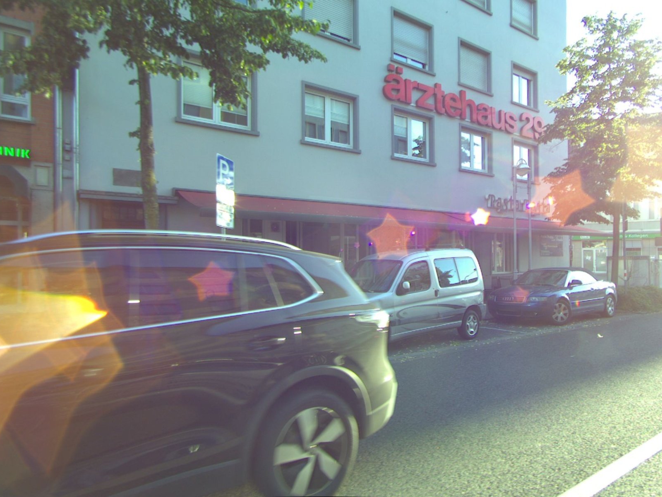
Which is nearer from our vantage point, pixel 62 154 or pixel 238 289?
pixel 238 289

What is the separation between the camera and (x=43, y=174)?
308 inches

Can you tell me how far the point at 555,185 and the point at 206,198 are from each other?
12989 mm

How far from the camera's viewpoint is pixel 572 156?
1478 centimetres

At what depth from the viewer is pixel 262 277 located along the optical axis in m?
3.43

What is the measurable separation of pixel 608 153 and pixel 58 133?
15.9 m

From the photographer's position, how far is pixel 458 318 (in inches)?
316

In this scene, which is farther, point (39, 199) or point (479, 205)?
point (479, 205)

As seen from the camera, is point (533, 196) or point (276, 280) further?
point (533, 196)

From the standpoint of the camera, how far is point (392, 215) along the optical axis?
10.6 metres

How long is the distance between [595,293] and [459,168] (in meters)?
6.15

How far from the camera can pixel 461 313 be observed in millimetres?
8028

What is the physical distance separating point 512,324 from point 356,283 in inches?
304

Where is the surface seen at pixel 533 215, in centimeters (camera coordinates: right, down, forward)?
(886, -141, 1802)

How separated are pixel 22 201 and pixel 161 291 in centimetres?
675

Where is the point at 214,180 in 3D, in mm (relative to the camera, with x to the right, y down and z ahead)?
(-1640, -910, 5694)

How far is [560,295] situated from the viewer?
10.3 m

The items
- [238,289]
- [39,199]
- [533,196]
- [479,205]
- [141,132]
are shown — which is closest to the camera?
[238,289]

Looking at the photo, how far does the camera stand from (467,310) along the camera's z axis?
26.7ft

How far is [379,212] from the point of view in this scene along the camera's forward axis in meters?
10.9

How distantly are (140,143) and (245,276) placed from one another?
316 cm

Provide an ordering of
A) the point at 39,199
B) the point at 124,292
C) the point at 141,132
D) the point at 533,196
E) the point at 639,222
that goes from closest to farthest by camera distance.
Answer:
the point at 124,292 < the point at 141,132 < the point at 39,199 < the point at 533,196 < the point at 639,222

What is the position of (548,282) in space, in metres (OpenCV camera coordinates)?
(5.43, 0.82, 10.31)
